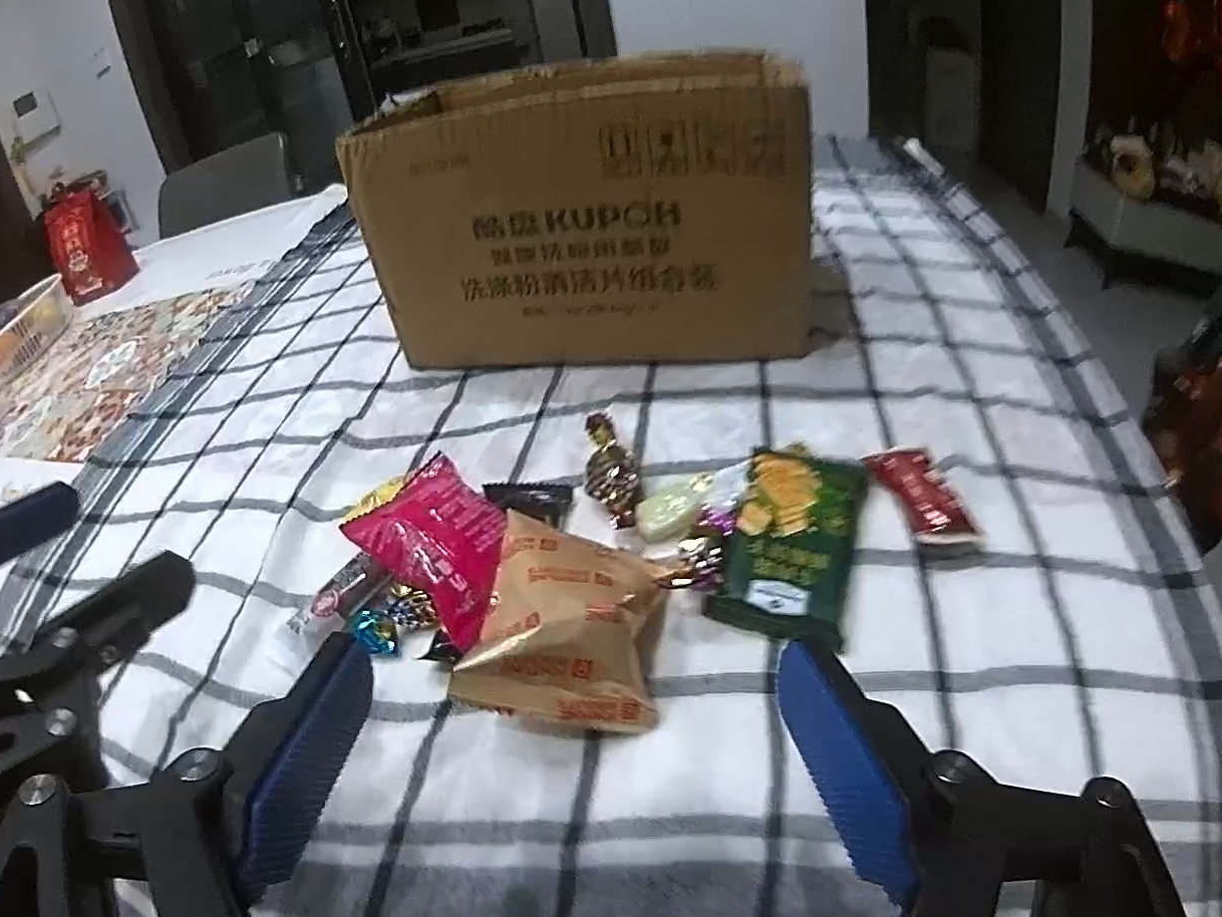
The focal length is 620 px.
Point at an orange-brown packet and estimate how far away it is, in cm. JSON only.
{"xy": [574, 610], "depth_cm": 18.6}
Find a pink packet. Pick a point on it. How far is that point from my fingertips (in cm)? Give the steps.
Where the fingertips would meet: pixel (580, 636), depth ≈ 12.9 cm
Pink packet: pixel (440, 538), depth ≈ 22.4 cm
Ahead = object depth − fingertip depth = 22.4 − 12.9 = 9.5 cm
Right of the fingertips ≈ -5.1 cm
Down from the fingertips ≈ -1.0 cm
Distance = √(ahead² + right² + down²) = √(9.5² + (-5.1)² + (-1.0)²) = 10.8 cm
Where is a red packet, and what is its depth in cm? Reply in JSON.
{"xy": [936, 516], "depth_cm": 21.2}
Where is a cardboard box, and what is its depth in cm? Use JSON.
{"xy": [585, 212], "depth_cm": 27.2}
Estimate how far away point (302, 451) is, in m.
0.34
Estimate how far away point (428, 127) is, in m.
0.25
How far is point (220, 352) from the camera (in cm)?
46.5
